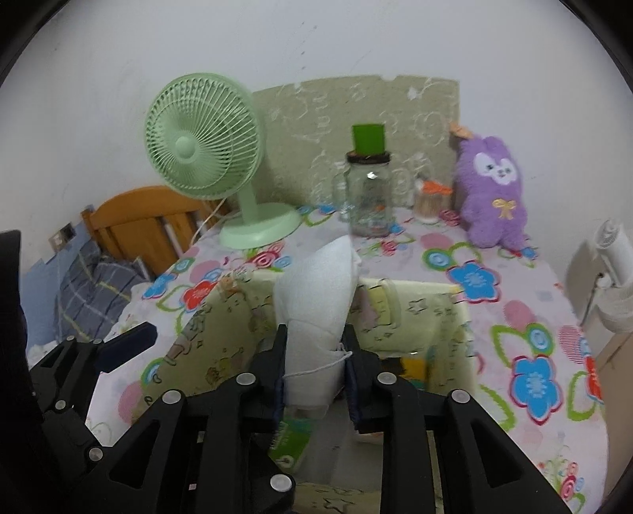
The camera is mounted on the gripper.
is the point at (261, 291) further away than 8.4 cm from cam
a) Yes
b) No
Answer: a
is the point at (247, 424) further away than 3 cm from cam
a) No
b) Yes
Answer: b
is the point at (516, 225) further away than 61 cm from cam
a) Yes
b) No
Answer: b
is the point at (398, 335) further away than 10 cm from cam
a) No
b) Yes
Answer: b
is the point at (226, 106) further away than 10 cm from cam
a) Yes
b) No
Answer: a
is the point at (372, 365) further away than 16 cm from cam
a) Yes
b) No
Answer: b
